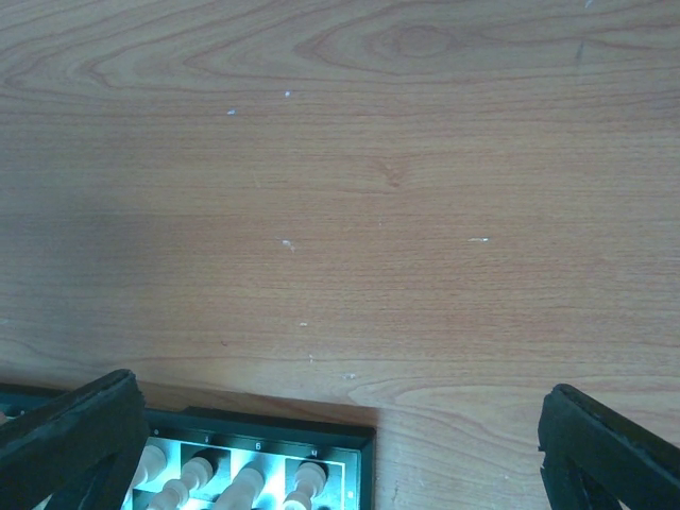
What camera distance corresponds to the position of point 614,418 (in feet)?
0.239

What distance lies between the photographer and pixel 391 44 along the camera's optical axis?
22.3cm

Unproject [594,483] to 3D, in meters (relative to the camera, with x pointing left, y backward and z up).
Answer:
(-0.048, -0.078, -0.044)

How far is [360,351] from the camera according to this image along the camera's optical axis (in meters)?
0.230

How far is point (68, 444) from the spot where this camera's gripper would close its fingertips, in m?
0.054

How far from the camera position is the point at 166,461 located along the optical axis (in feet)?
0.782

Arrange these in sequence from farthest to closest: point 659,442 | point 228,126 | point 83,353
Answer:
point 83,353
point 228,126
point 659,442

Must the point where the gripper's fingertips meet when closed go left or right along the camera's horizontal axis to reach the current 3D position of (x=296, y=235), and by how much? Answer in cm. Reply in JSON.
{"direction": "left", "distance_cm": 2.6}

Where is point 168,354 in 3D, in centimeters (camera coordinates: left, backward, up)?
(10.6, -25.5, -6.2)

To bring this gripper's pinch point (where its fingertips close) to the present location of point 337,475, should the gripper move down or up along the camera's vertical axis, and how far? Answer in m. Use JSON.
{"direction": "down", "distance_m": 0.083}

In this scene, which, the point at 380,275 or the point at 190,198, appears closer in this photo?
the point at 380,275

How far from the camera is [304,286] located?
0.236 meters

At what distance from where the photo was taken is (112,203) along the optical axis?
0.261 m

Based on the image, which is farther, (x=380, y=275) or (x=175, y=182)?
(x=175, y=182)

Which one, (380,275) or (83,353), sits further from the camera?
(83,353)

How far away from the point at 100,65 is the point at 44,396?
213 mm

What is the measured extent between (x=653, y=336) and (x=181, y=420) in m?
0.253

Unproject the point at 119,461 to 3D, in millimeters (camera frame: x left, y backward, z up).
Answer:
(45, -84, -42)

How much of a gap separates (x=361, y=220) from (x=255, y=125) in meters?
0.083

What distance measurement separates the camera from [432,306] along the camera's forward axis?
22.1 cm

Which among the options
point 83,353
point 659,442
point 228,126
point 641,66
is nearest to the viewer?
point 659,442

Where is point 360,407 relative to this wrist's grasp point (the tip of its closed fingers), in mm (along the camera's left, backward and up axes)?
(-10, -136, -51)

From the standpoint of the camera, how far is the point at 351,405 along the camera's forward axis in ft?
0.761

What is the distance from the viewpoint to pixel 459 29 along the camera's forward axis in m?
0.215

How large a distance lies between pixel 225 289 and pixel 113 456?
166 mm

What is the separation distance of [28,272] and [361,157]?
0.774 feet

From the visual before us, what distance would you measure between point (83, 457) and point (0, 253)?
0.923 ft
